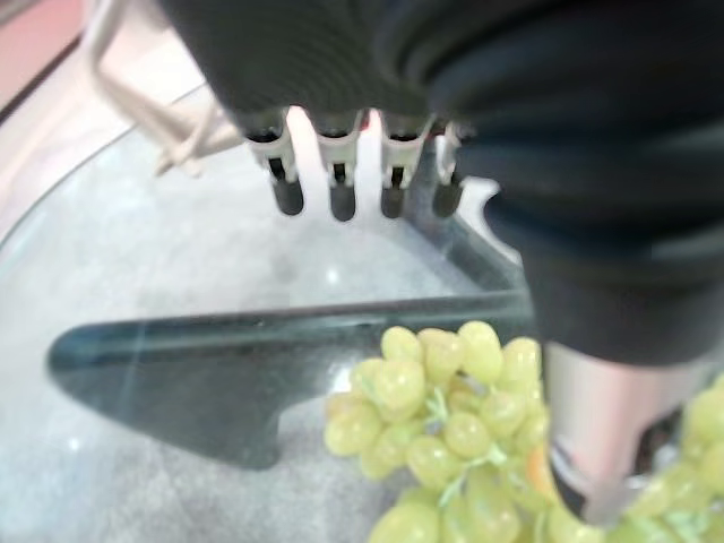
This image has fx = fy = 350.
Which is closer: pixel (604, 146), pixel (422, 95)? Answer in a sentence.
Between pixel (422, 95) and pixel (604, 146), the nearer to the camera turns out to be pixel (604, 146).
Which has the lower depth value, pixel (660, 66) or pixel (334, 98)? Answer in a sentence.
Weighing pixel (660, 66) against pixel (334, 98) for camera distance, the nearer is pixel (660, 66).
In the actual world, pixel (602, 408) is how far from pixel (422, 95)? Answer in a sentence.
In the real scene, pixel (602, 408) and pixel (422, 95) are separated by 6.6 cm, point to point.
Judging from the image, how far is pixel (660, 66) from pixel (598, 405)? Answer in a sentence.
The segment joining pixel (660, 66) and pixel (598, 405) has a length of 5.0 cm.
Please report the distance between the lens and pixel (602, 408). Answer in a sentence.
The distance between the camera and pixel (602, 408) comes out to 6.0 cm.
